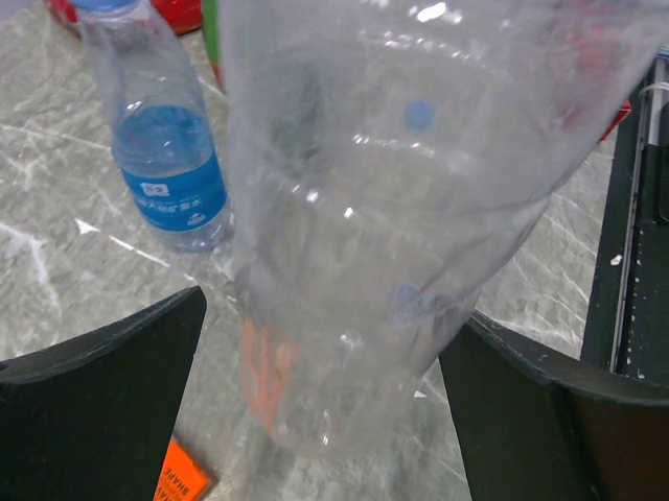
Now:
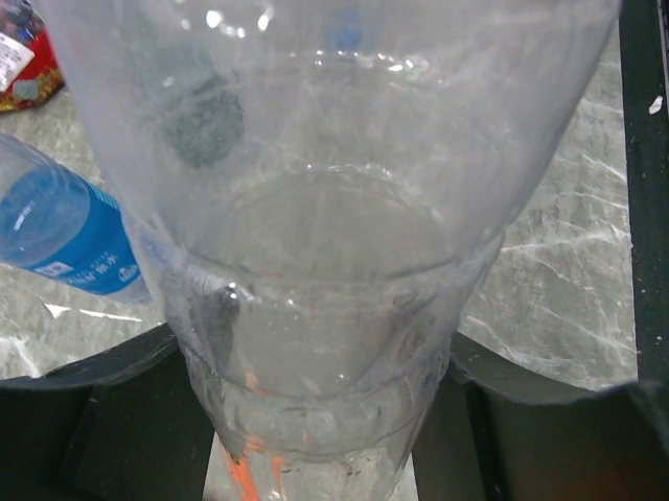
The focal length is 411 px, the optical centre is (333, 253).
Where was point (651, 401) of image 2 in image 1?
on the gripper
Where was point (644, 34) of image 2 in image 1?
[620, 209]
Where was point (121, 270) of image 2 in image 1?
[194, 215]
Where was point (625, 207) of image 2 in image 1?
[583, 321]
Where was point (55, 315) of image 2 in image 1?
[82, 232]
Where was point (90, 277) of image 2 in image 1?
[172, 208]
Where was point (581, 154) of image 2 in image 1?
[562, 273]
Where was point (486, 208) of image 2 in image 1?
[487, 284]
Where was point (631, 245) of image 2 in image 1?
[581, 350]
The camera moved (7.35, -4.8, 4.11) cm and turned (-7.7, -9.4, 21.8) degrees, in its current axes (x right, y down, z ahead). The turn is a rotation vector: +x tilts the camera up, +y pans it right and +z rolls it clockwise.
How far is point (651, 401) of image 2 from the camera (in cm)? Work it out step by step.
Same point in image 1: it moves with the camera, so can't triangulate
Estimated depth ≈ 3.6 cm
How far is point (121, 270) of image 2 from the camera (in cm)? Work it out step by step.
Same point in image 1: (194, 215)
Lens distortion: small
With the camera's turn undone = (194, 215) rotated by (7.7, 9.4, -21.8) degrees = (249, 203)
Parallax in x = 249 - 121 = 128 px
Pixels from centre = 249 - 333 = -84 px
Depth = (focal length × move right - pixels from centre × move ahead) / parallax = (411 × 7.35 - (-84) × 4.11) / 128 = (3020.85 - (-345.24)) / 128 = 3366.09 / 128 = 26.3 cm
